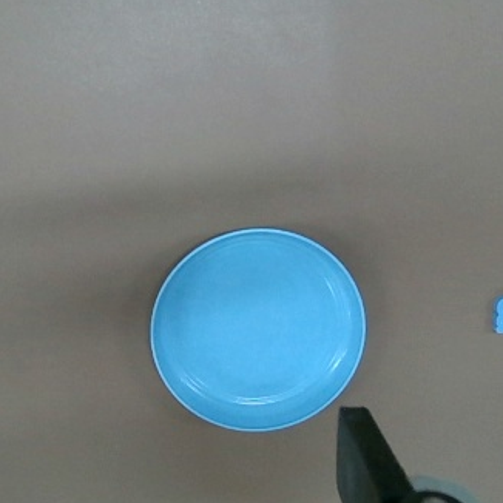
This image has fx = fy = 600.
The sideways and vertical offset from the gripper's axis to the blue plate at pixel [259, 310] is 0.065 m right and 0.082 m down.
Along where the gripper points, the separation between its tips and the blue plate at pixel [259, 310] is 0.394 m.
